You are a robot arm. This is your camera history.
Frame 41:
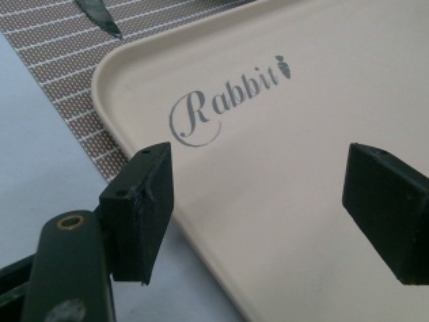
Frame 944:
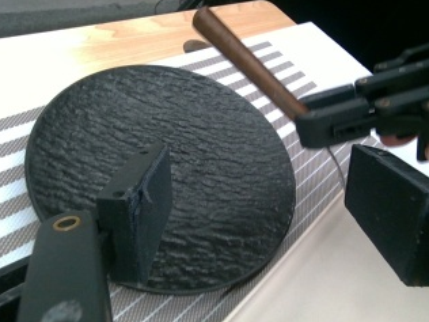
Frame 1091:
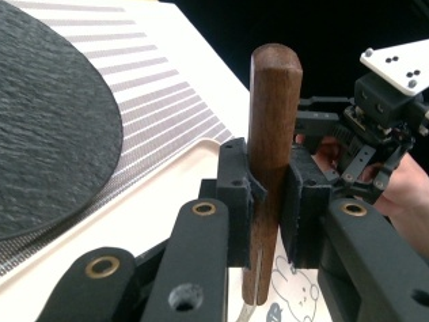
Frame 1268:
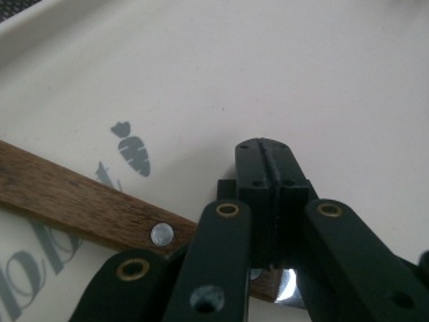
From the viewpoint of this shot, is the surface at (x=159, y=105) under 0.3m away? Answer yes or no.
yes
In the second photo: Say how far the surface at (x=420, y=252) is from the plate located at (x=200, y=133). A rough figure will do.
Estimated: 0.22m.
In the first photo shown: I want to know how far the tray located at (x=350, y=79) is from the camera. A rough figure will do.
Somewhere near 0.22m.
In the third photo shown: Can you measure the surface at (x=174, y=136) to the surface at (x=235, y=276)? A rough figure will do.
~0.16m
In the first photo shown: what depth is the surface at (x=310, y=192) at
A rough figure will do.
Maybe 0.17m.
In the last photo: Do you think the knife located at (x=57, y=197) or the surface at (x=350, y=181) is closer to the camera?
The knife located at (x=57, y=197) is nearer the lens.
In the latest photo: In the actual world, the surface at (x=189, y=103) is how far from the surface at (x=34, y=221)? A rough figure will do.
Around 0.06m, point to point.
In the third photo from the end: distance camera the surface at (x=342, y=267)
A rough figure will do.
0.25m.
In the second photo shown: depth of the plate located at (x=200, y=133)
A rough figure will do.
Roughly 0.27m from the viewpoint.
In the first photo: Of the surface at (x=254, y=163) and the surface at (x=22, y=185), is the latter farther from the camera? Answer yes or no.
no
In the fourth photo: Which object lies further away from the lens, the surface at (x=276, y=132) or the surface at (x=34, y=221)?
The surface at (x=276, y=132) is the more distant one.
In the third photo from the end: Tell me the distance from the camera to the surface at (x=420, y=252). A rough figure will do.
I'd say 0.07m.
